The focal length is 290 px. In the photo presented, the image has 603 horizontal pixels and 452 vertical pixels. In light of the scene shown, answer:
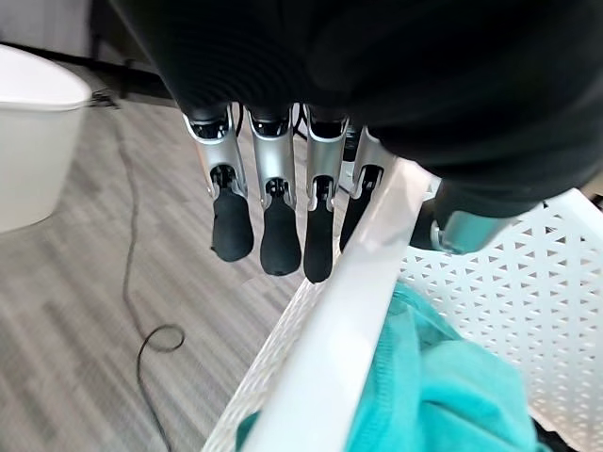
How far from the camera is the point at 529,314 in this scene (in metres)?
0.21

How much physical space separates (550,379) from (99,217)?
113.0cm

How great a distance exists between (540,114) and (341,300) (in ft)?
0.19

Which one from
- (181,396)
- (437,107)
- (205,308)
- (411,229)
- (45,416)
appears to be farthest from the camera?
(205,308)

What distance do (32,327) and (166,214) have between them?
21.24 inches

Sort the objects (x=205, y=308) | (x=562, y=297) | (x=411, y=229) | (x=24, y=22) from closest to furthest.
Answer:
1. (x=411, y=229)
2. (x=562, y=297)
3. (x=205, y=308)
4. (x=24, y=22)

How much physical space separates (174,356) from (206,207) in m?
0.68

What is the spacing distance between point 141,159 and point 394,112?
1455 mm

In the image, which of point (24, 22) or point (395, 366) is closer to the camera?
point (395, 366)

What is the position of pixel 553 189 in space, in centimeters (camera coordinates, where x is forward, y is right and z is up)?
(6.6, 5.5, 1.2)

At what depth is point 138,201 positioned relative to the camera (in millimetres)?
1073

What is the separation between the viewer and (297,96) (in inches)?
2.74

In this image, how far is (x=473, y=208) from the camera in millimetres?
81

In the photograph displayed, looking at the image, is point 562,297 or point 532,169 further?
point 562,297

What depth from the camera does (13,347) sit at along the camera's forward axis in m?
0.61

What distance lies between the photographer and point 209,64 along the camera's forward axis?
63 mm

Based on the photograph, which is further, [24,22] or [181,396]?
[24,22]

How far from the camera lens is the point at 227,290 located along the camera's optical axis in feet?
3.15

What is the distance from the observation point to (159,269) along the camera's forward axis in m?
0.90

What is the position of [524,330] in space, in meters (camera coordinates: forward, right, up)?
(0.218, 0.159, -0.065)

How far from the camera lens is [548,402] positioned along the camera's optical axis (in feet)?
0.78

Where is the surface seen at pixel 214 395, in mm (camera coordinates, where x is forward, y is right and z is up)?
(715, -230, -372)

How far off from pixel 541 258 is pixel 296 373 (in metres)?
0.19
